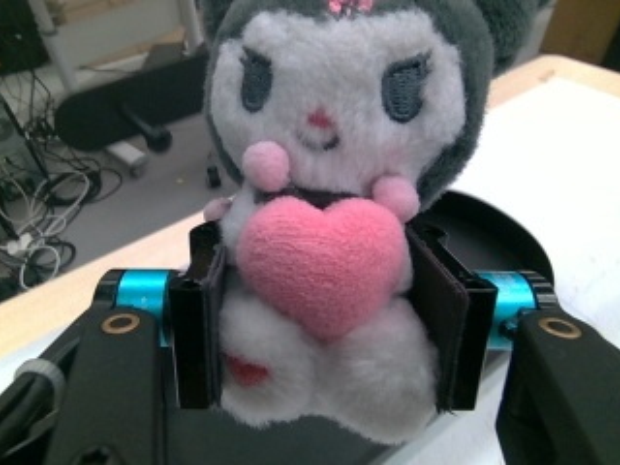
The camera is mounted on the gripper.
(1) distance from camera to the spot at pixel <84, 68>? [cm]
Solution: 215.2 centimeters.
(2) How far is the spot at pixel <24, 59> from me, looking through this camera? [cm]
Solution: 212.6 centimeters.
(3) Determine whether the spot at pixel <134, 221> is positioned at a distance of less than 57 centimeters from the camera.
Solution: Nope.
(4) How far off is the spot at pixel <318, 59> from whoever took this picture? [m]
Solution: 0.070 meters.
